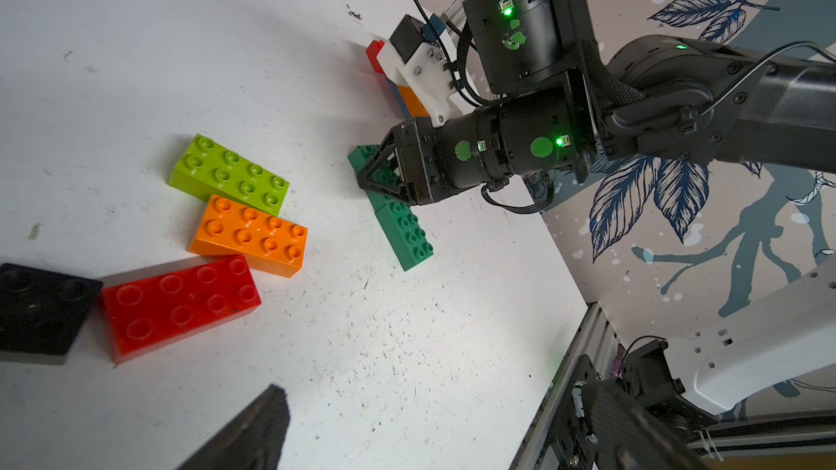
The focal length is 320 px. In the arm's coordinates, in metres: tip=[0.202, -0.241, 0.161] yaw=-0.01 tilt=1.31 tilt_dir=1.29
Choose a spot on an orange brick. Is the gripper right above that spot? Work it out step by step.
Orange brick: pixel (239, 230)
Where the gripper would land: (247, 454)
Gap right in the picture: about -0.054 m
Gap up in the picture: about 0.105 m
Picture right, in the arm's axes = (cos(yaw), sin(yaw)) = (cos(-0.01), sin(-0.01)) = (1.000, -0.010)
Picture up, in the arm's axes = (-sin(yaw), cos(yaw)) = (0.010, 1.000)
Move = gap right * picture right + gap up * picture up = -0.054 * (1.000, -0.010) + 0.105 * (0.010, 1.000) = (-0.053, 0.106) m
Goal = tip + move = (0.202, -0.241) + (-0.053, 0.106) = (0.149, -0.135) m
Length of the move = sqrt((-0.053)^2 + 0.106^2) = 0.119 m
Lined up (within 0.02 m)? 0.119 >= 0.02, so no
